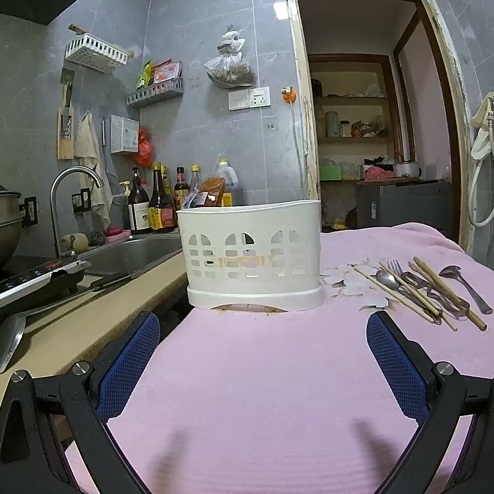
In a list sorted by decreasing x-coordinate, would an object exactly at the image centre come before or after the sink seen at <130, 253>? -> before
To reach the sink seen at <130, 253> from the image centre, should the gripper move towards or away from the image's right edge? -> away from
